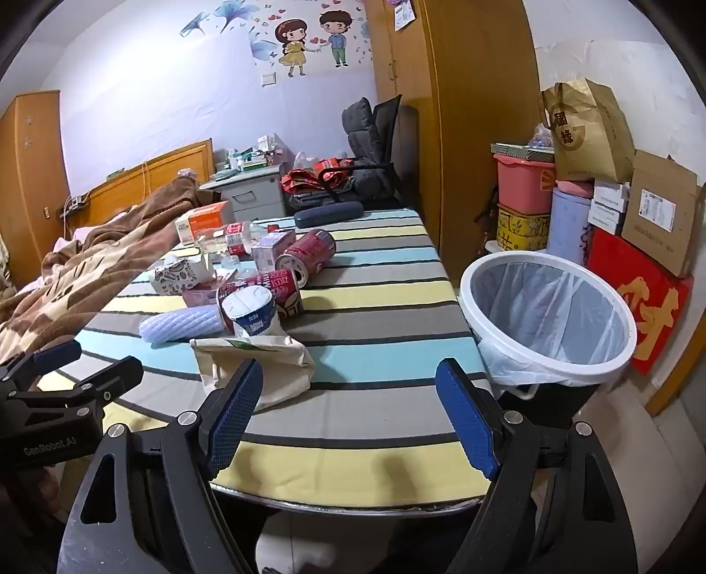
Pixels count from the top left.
Q1. Distance from camera to the spot at pixel (176, 169): does it exceed 800 millimetres?
A1. Yes.

Q2. Camera-to-spot at pixel (285, 406) range, in millimeters? Just the number.
A2. 193

Q3. If I'm looking through this camera, how far away is the spot at pixel (148, 188), in millimeters? Just the number.
A3. 1312

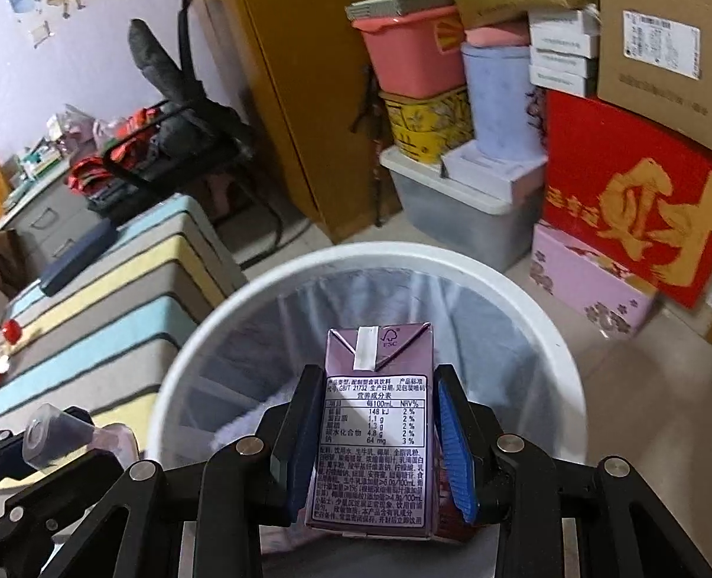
Q4. Distance from camera to the spot at pixel (634, 221): does it exceed 210 millimetres?
A4. Yes.

Q5. Camera-to-spot at pixel (308, 191) range, in millimeters? Just the number.
A5. 967

Q6. If I'm looking through this camera, how far away is the spot at pixel (125, 92), in millimeters? Just the number.
A6. 1119

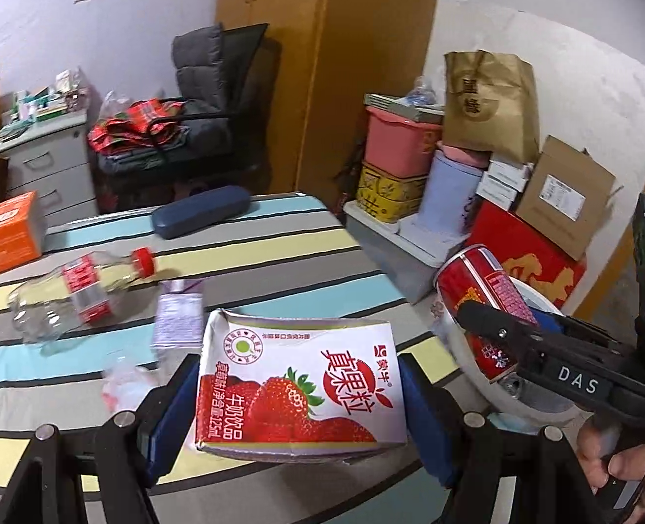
Q7. Distance from camera to the spot at pixel (454, 44): does it exceed 500 millimetres?
A7. Yes.

Q8. Camera-to-spot at pixel (384, 240) range, in millimeters? Just the number.
A8. 1037

Q9. If I'm looking through this camera, how far away is the spot at pixel (60, 358), in millimeters? Just the number.
A9. 183

